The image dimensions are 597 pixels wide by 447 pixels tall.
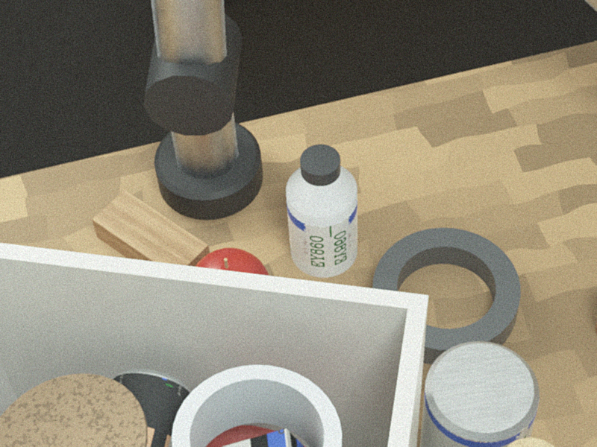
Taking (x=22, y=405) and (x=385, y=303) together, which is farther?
(x=22, y=405)

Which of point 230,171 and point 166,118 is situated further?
point 230,171

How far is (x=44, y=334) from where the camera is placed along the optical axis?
0.81m

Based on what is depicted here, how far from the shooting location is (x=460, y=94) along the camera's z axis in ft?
3.62

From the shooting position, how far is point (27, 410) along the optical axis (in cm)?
77.2

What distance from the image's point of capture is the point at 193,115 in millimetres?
935

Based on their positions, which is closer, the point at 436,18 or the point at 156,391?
the point at 156,391

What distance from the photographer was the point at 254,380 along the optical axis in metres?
0.72

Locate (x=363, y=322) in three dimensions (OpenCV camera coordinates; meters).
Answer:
(0.039, 0.059, 0.734)

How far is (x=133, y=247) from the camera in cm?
98.8

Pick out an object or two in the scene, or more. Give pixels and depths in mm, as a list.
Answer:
- block (146, 233): 995 mm

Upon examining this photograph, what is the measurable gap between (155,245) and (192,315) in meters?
0.23

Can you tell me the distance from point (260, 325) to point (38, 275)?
13.9 centimetres

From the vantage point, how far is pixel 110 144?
6.805 ft

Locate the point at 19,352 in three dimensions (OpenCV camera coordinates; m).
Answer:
(-0.189, 0.088, 0.841)

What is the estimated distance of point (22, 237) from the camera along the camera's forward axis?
103.0cm

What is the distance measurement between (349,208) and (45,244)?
26.4cm

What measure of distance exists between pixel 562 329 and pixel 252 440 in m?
0.32
